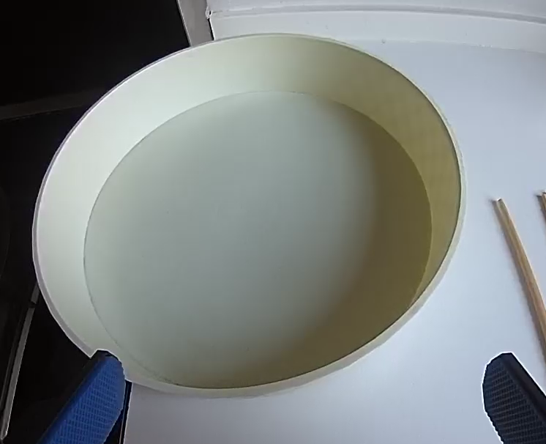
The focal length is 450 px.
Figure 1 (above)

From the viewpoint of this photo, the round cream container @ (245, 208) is thirty-three centimetres away.
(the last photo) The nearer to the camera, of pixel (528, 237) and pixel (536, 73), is pixel (528, 237).
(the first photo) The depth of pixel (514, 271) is thirty centimetres.
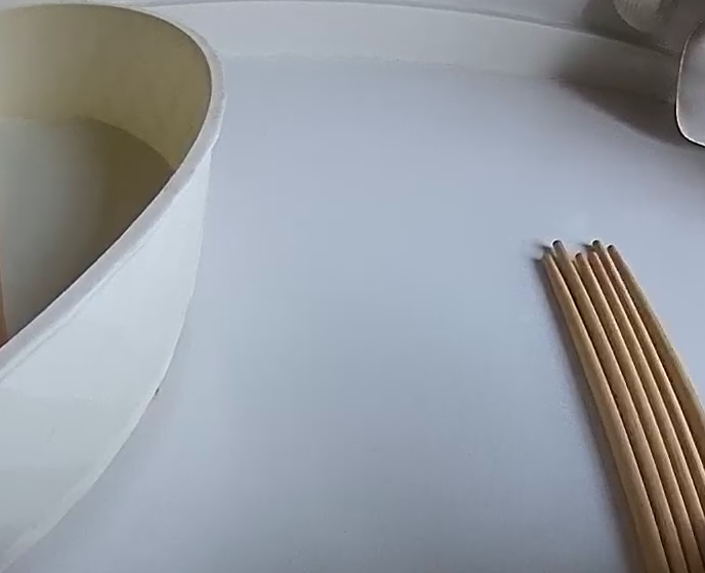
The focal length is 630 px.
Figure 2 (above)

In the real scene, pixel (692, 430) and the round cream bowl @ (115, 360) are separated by nineteen centimetres, point to point.
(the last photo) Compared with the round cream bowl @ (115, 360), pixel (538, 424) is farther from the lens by six centimetres.
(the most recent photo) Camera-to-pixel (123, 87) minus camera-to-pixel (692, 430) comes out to six centimetres.
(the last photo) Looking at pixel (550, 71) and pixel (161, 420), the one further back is pixel (550, 71).
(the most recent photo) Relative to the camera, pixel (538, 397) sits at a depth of twenty centimetres.
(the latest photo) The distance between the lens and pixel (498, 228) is twenty-seven centimetres.
